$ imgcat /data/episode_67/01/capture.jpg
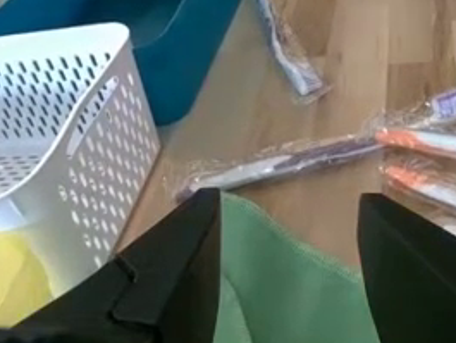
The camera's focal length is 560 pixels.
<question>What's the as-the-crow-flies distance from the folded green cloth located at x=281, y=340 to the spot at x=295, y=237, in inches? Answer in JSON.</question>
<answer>{"value_in": 2.3}</answer>
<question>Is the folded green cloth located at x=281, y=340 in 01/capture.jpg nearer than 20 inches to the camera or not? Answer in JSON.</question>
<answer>{"value": true}</answer>
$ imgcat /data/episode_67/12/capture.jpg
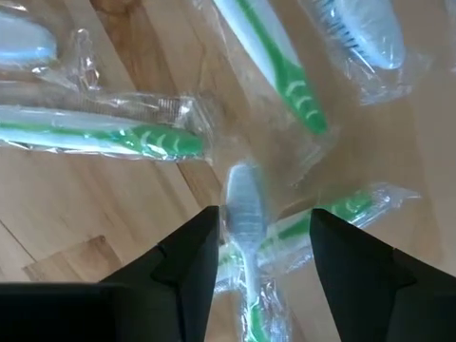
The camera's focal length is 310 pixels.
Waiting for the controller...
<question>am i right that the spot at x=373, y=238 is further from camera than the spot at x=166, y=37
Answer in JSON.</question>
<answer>{"value": false}</answer>
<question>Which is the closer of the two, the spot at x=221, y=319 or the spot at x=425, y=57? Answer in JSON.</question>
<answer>{"value": "spot at x=425, y=57"}</answer>
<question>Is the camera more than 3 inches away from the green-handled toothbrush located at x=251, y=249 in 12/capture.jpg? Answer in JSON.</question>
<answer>{"value": true}</answer>
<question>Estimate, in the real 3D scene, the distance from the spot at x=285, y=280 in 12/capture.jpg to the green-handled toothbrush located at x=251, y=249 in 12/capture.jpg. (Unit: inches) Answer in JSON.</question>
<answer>{"value_in": 1.1}</answer>
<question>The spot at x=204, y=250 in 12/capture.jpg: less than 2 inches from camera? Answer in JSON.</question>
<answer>{"value": false}</answer>
